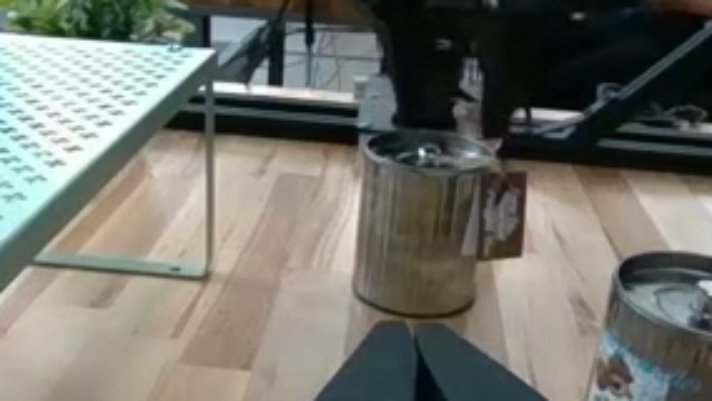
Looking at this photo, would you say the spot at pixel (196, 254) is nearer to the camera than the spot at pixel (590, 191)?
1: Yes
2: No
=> 1
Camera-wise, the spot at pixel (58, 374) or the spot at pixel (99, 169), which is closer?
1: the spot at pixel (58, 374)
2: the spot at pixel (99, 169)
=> 2
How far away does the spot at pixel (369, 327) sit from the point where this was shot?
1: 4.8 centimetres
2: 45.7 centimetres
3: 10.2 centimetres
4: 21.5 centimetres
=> 2
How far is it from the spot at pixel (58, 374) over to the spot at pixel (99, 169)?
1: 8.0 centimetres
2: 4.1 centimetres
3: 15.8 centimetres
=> 3
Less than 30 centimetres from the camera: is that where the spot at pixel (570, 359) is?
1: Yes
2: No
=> 2
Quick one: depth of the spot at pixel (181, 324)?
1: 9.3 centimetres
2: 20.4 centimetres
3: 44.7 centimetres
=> 3
